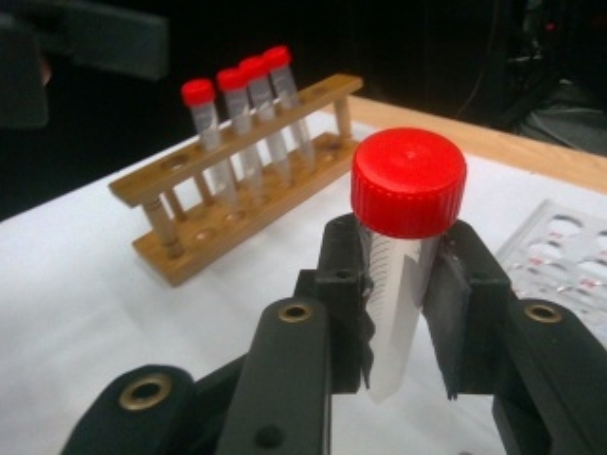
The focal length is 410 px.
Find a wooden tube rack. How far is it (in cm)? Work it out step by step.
Pixel: (196, 232)
Edges: (229, 127), (275, 219)
Span in the image = sqrt((275 - 229)**2 + (219 - 127)**2) = 103 px
True span ~ 8.8 cm
Depth = focal length * true span / span in the image = 410 * 8.8 / 103 = 35.0 cm
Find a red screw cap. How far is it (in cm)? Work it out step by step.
Pixel: (408, 165)
Edges: (351, 178), (463, 188)
Span in the image = sqrt((463 - 351)**2 + (188 - 178)**2) = 112 px
True span ~ 1.7 cm
Depth = focal length * true span / span in the image = 410 * 1.7 / 112 = 6.2 cm
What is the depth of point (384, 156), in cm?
6.3
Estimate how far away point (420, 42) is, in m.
1.495
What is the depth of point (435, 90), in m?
1.580
